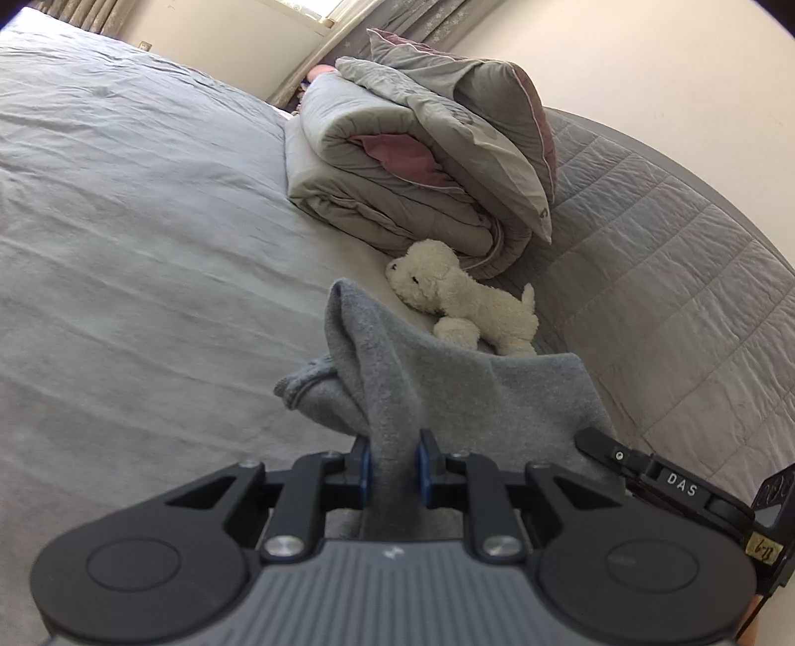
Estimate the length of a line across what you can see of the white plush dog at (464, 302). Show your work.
True size ≈ 28.9 cm
Edges: (387, 264), (533, 336)
Size in pixels = √((533 − 387)² + (336 − 264)²) = 163 px
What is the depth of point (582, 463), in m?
0.202
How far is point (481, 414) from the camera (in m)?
0.191
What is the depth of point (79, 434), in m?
0.156
